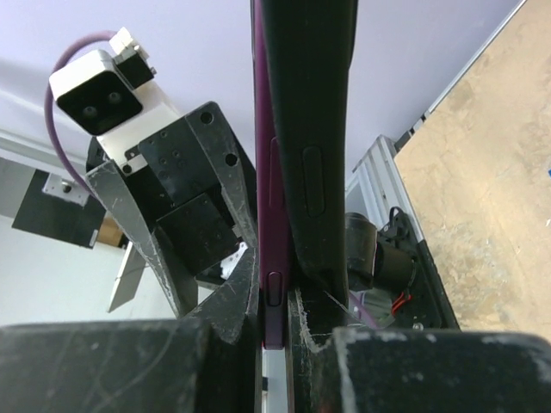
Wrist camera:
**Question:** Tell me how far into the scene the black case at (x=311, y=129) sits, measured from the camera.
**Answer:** about 2.5 in

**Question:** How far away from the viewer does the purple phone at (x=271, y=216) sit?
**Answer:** about 3.4 in

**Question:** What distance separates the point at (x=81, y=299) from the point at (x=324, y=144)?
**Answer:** about 114.0 in

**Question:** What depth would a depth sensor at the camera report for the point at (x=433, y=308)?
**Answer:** about 18.0 in

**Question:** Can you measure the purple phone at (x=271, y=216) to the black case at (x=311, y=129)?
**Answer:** about 1.0 in

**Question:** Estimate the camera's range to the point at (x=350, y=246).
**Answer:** about 17.7 in

